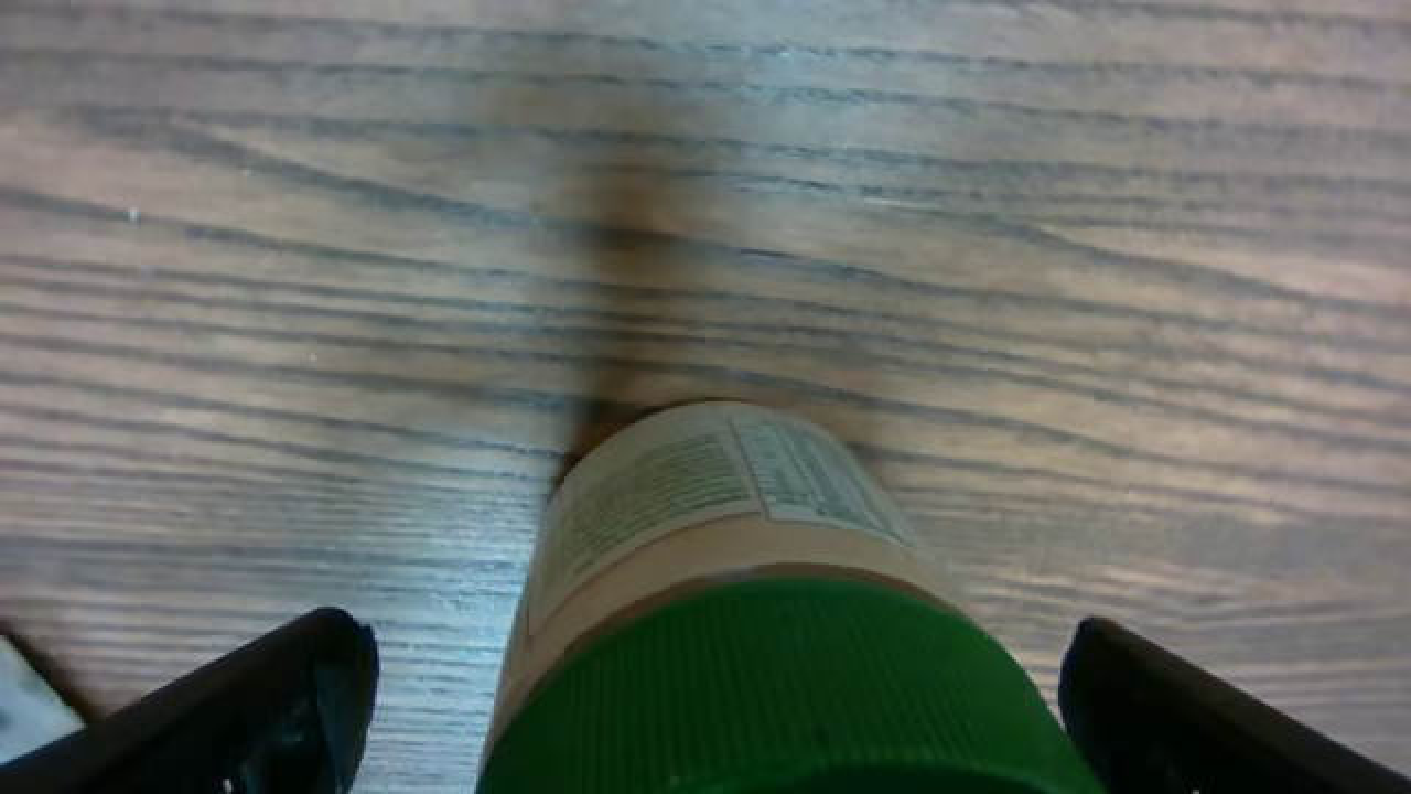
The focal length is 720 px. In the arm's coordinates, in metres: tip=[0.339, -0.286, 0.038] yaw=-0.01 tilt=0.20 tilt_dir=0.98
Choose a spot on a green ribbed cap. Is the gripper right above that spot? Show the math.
Green ribbed cap: at (774, 689)
Where the gripper would land: (677, 511)
Error right in the image ≈ 0.004 m
Error up in the image ≈ 0.016 m, ignoring height (the point only appears below the landing spot because of the viewpoint)
Image right, in the arm's axes = (cos(yaw), sin(yaw)) = (cos(-0.01), sin(-0.01)) = (1.000, -0.010)
Image up, in the arm's axes = (-sin(yaw), cos(yaw)) = (0.010, 1.000)
Move = error right × image right + error up × image up = 0.004 × (1.000, -0.010) + 0.016 × (0.010, 1.000) = (0.004, 0.016) m
Goal = tip + move = (0.339, -0.286) + (0.004, 0.016) = (0.343, -0.270) m
Distance to move = √(0.004² + 0.016²) = 0.016 m
Lined up (within 0.02 m)? 0.016 < 0.02, so yes
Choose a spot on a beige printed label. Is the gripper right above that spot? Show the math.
Beige printed label: at (706, 497)
Where the gripper would land: (677, 511)
Error right in the image ≈ 0.002 m
Error up in the image ≈ 0.020 m
Image right, in the arm's axes = (cos(yaw), sin(yaw)) = (cos(-0.01), sin(-0.01)) = (1.000, -0.010)
Image up, in the arm's axes = (-sin(yaw), cos(yaw)) = (0.010, 1.000)
Move = error right × image right + error up × image up = 0.002 × (1.000, -0.010) + 0.020 × (0.010, 1.000) = (0.002, 0.020) m
Goal = tip + move = (0.339, -0.286) + (0.002, 0.020) = (0.341, -0.266) m
Distance to move = √(0.002² + 0.020²) = 0.02010 m
Lined up (within 0.02 m)? 0.02010 ≥ 0.02, so no
